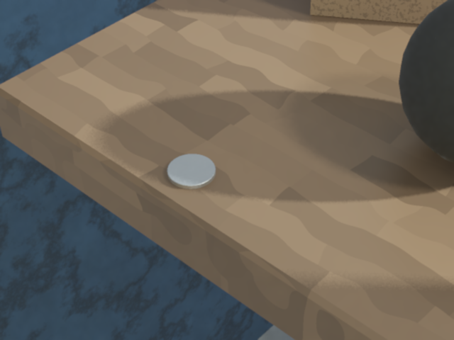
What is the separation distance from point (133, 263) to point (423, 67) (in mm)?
743

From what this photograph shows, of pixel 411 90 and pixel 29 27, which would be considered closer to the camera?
pixel 411 90

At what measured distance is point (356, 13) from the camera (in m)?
0.415

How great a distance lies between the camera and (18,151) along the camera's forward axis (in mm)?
793

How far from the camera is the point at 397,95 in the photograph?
1.220 feet

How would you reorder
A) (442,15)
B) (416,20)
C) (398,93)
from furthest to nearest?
(416,20), (398,93), (442,15)

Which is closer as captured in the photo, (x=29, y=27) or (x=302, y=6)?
(x=302, y=6)

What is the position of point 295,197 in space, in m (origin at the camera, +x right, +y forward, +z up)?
(0.025, 0.325, -0.010)

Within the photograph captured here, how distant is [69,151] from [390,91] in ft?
0.450

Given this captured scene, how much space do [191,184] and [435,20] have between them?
4.17 inches

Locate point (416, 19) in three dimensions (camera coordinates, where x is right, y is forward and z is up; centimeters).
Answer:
(8.8, 41.1, 7.0)

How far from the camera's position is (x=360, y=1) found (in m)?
0.410

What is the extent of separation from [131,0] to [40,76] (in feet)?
1.459

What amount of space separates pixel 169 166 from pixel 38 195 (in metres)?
0.529

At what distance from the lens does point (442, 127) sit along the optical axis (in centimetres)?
30.6

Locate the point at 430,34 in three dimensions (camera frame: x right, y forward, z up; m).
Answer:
(0.071, 0.307, 0.047)

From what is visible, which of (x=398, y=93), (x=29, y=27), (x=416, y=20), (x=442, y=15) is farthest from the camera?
(x=29, y=27)

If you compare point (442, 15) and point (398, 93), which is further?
point (398, 93)

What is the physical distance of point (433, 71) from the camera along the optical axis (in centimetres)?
30.1

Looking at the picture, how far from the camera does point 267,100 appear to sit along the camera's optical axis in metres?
0.370

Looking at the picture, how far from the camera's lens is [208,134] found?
35.3cm

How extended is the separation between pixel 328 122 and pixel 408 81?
0.051m

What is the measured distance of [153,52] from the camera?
0.398 metres
